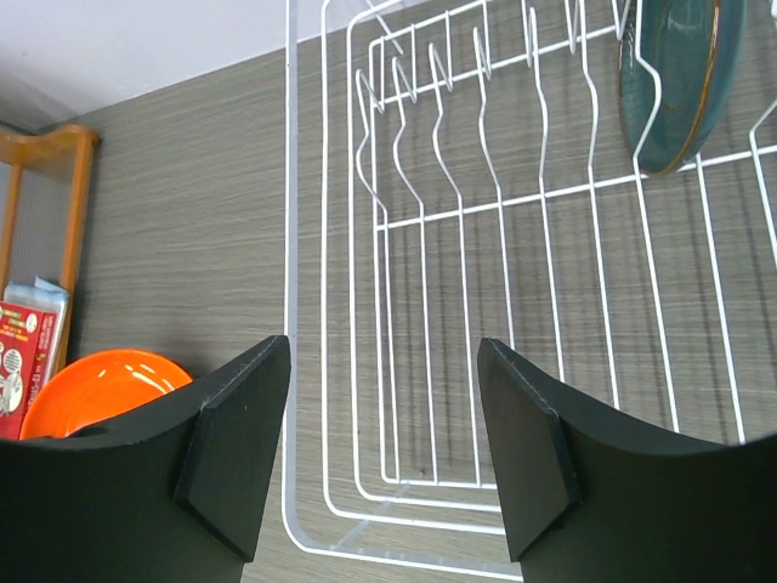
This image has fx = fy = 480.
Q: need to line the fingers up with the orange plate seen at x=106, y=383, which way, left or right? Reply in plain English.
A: The lateral correction needed for the orange plate seen at x=106, y=383 is to the left.
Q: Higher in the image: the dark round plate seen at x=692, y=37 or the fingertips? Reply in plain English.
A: The dark round plate seen at x=692, y=37 is higher in the image.
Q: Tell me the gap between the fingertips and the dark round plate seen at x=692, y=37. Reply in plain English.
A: Distance from the claw tips to the dark round plate seen at x=692, y=37 is estimated at 22.0 centimetres.
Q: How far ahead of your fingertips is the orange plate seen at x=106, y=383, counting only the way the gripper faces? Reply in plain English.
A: The gripper's remaining advance to be level with the orange plate seen at x=106, y=383 is 13.9 centimetres.
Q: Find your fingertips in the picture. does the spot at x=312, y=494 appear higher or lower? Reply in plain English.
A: In the picture, the spot at x=312, y=494 appears lower than the fingertips.
